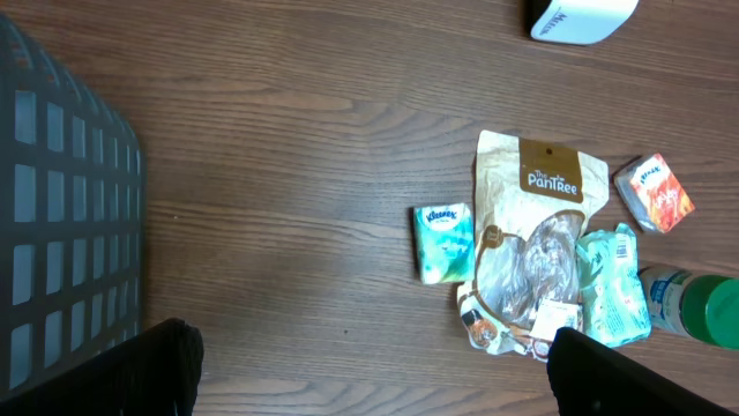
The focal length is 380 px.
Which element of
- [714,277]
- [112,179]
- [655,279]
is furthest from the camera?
[655,279]

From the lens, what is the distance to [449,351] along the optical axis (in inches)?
15.37

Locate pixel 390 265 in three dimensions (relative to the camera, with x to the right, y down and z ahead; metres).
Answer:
(0.019, 0.057, 0.384)

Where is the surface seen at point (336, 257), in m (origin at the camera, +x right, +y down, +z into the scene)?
(-0.035, 0.048, 0.376)

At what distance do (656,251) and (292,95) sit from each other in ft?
1.451

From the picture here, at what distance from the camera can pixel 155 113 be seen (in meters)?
0.354

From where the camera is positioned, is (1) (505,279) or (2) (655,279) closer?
(1) (505,279)

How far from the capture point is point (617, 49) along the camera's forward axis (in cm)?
42.8

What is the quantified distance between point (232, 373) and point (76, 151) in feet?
0.805

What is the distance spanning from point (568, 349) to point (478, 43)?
1.271 feet

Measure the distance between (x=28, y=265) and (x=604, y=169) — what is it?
488 millimetres

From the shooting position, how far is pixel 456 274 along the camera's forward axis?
0.362 m

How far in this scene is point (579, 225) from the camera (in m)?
0.386

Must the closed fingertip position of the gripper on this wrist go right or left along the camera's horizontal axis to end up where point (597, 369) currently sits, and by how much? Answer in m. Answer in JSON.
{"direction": "right", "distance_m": 0.048}

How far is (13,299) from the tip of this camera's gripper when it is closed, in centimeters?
15.9

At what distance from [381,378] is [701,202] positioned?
1.394ft

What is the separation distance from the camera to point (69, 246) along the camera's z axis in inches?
7.78

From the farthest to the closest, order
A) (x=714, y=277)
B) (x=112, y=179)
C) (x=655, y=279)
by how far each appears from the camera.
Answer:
(x=655, y=279), (x=714, y=277), (x=112, y=179)

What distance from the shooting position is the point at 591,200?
0.391 meters

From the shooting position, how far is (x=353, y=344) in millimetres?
376

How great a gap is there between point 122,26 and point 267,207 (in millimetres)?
219

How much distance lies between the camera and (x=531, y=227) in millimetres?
375

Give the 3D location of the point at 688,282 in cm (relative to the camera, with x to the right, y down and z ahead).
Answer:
(31.2, 7.2, 36.6)

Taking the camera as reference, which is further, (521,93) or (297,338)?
(521,93)

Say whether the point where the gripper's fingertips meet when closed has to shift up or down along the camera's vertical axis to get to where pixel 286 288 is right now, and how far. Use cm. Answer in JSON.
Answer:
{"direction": "down", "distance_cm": 4.4}

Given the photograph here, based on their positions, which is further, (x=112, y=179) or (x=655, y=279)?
(x=655, y=279)

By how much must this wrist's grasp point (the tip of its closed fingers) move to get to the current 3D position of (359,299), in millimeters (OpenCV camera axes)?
(-11, 58, 283)
